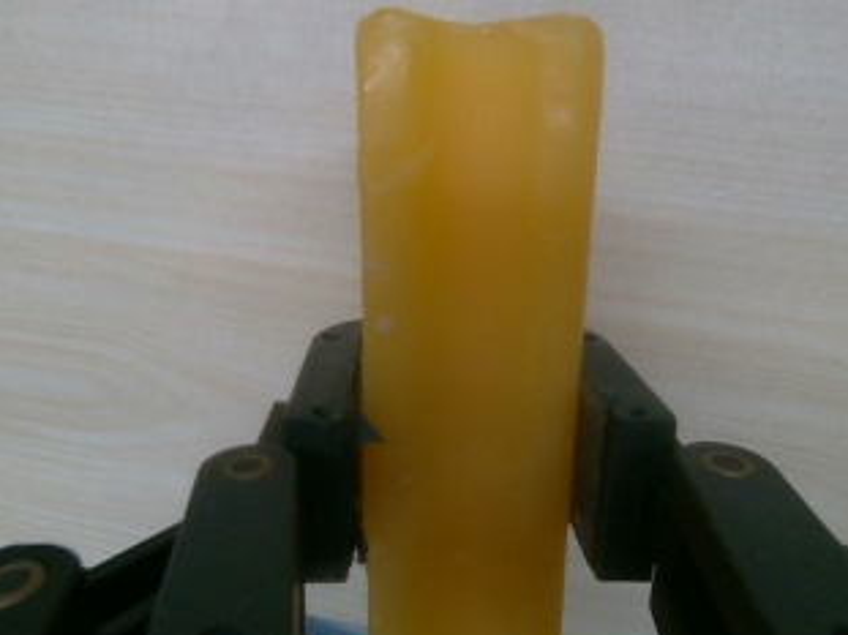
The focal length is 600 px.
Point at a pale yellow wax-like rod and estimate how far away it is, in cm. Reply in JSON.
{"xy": [478, 96], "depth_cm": 7.1}
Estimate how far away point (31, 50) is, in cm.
16.0
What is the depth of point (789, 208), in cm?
14.7
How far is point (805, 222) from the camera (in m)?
0.15
